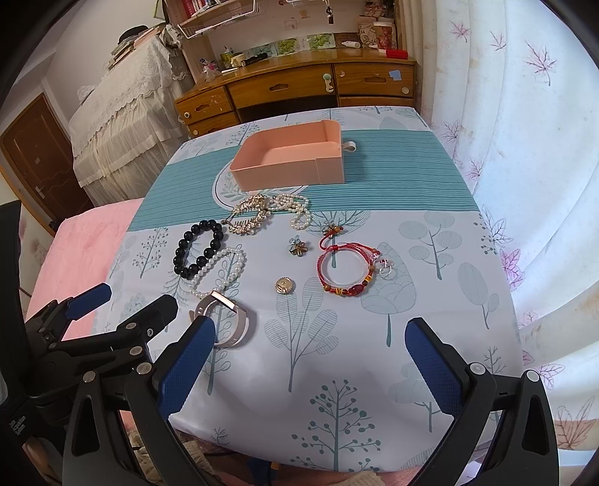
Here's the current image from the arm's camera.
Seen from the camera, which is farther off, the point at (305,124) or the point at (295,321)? The point at (305,124) is deeper.
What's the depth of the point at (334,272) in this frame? Close to 0.256 m.
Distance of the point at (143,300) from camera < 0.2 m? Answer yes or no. no
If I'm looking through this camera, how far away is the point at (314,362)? It's roughly 0.207 m from the lens.
